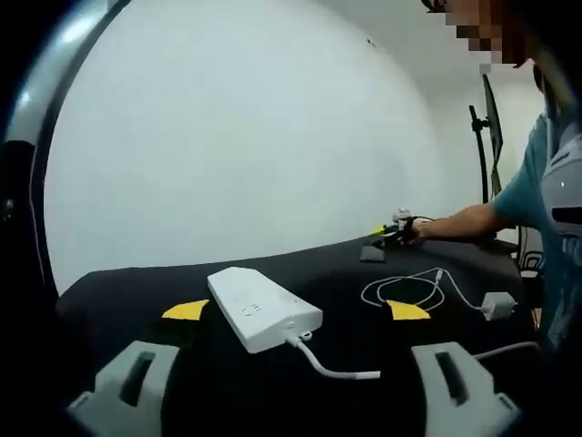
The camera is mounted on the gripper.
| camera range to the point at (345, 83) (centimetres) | 79.1 |
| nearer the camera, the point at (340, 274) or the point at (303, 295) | point at (303, 295) |
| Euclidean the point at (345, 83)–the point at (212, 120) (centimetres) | 72.2 |
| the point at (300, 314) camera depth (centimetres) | 20.0 |
